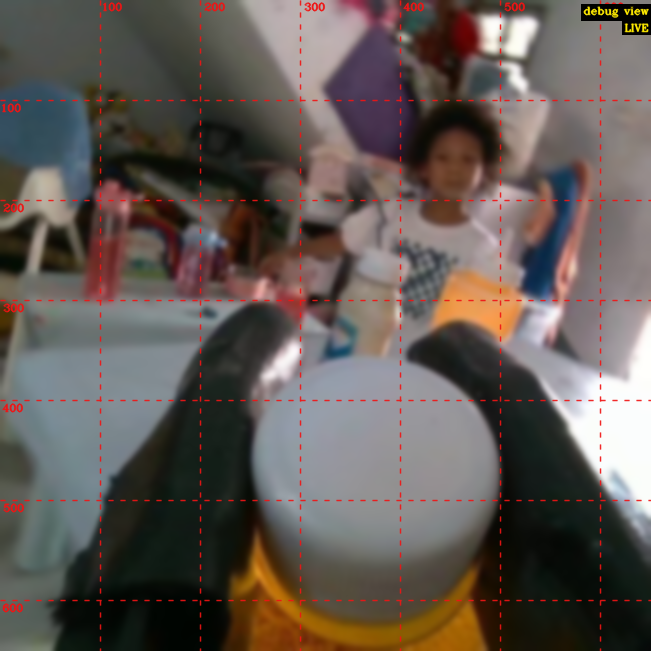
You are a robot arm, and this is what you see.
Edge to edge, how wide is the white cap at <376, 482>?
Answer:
About 28 mm.
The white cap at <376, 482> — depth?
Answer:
Roughly 60 mm from the viewpoint.
